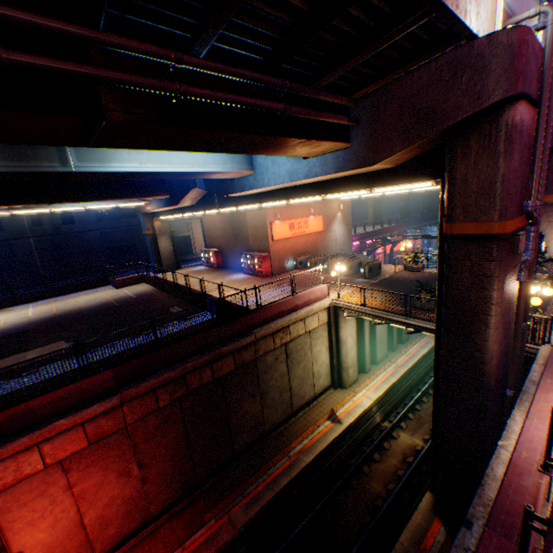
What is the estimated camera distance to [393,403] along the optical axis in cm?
1830

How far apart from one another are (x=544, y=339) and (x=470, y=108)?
9.19 meters

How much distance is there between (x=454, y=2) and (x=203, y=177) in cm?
1059

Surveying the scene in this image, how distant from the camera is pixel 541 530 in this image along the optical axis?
10.4ft

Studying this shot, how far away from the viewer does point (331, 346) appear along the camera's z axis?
58.4 ft

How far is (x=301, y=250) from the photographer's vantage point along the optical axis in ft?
87.9

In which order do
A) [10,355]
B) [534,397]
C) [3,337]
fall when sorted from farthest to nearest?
[3,337] → [10,355] → [534,397]

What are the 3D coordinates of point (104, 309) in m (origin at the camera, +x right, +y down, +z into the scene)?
(-12.63, 2.44, 20.27)

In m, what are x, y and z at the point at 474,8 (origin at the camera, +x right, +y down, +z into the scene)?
(4.30, -5.82, 6.00)

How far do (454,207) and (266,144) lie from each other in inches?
221

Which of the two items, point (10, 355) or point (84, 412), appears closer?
point (84, 412)

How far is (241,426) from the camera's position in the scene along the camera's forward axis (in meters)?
14.0

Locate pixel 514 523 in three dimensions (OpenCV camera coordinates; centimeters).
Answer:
(364, 377, 423)

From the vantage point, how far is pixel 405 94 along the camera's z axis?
7.59 m

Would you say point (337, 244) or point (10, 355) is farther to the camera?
point (337, 244)

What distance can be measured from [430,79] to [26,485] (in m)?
16.5

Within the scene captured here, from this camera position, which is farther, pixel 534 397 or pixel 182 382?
pixel 182 382

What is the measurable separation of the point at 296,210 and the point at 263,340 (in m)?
15.2

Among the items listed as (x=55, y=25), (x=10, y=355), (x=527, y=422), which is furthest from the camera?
(x=10, y=355)

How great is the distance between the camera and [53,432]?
8742mm

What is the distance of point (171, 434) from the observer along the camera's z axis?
38.0 ft

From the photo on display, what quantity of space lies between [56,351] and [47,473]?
13.0ft

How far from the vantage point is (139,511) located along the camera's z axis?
1105 cm
